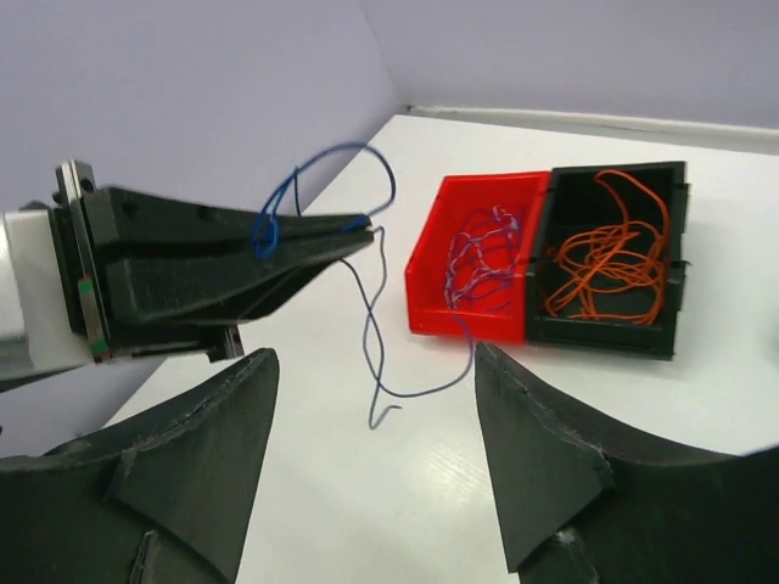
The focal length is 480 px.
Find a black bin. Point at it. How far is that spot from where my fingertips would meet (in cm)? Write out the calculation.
Where the fingertips would meet: pixel (375, 357), depth ≈ 14.9 cm
Black bin: pixel (676, 243), depth ≈ 38.2 cm
Forward = object depth − fingertip depth = 38.2 − 14.9 = 23.3 cm
Right of the fingertips ≈ 23.3 cm
Down from the fingertips ≈ -6.0 cm
Straight-line distance = √(forward² + right² + down²) = √(23.3² + 23.3² + (-6.0)²) = 33.5 cm
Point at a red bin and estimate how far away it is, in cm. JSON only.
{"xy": [426, 286], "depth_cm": 50.5}
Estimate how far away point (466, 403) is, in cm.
45.7
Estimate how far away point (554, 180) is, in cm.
47.5
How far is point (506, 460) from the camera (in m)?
0.110
